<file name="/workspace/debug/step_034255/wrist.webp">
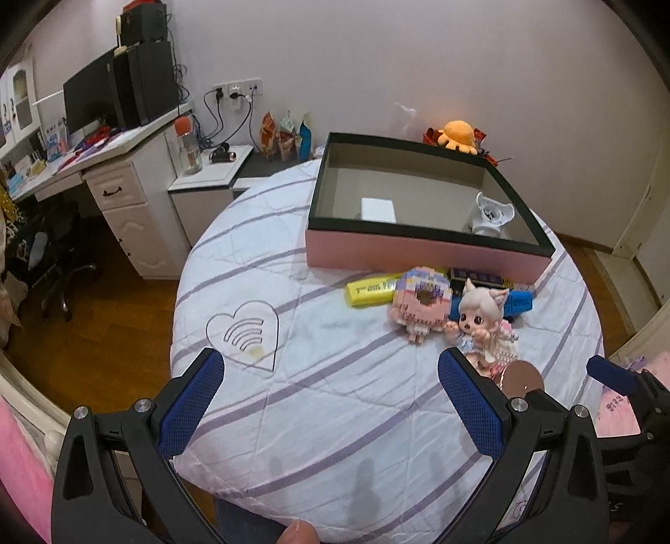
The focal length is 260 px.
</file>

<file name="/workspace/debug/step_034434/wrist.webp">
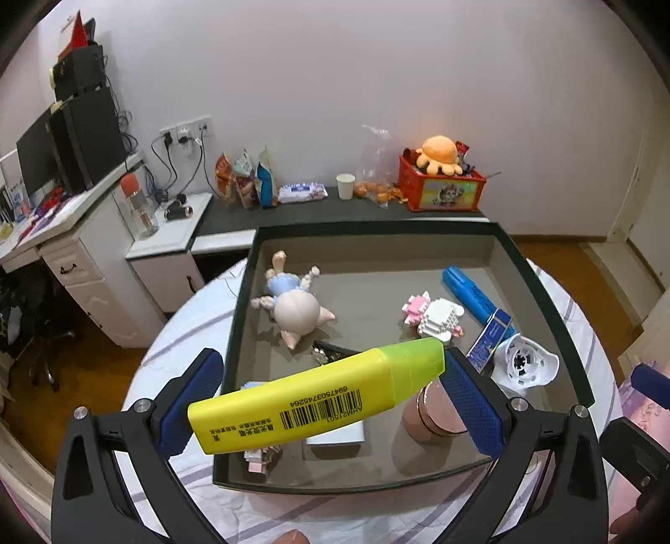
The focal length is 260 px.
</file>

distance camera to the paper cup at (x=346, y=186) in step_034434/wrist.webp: 986 mm
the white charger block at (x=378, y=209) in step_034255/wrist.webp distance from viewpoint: 284 mm
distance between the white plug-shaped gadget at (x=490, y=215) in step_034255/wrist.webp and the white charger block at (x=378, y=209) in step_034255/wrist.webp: 150 mm
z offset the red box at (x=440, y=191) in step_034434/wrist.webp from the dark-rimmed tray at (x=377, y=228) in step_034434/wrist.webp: 635 mm
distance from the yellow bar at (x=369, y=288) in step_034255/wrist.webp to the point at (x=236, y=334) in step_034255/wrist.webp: 123 mm
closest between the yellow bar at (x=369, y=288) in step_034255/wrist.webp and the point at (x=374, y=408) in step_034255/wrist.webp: the point at (x=374, y=408) in step_034255/wrist.webp
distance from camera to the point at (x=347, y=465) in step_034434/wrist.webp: 151 mm
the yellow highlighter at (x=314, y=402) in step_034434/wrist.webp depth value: 81 mm
